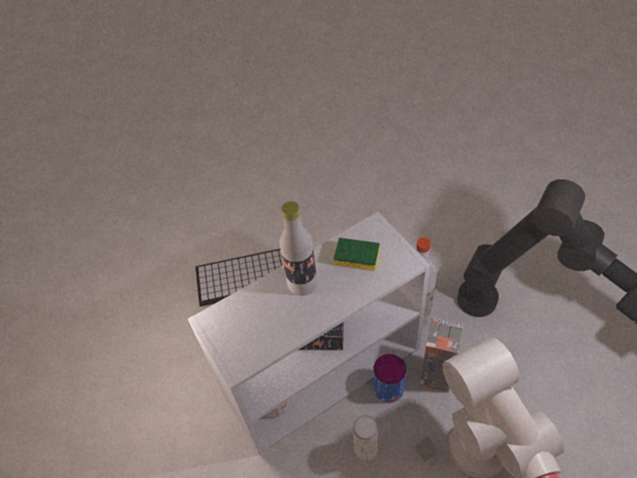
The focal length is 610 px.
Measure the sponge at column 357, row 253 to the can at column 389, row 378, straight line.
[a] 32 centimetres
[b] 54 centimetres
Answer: [a] 32 centimetres
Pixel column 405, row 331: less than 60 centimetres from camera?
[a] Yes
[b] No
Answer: [b] No
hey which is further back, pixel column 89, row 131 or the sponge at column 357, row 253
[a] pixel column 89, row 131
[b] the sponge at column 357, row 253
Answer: [a] pixel column 89, row 131
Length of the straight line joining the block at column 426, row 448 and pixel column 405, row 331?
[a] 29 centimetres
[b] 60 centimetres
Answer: [a] 29 centimetres
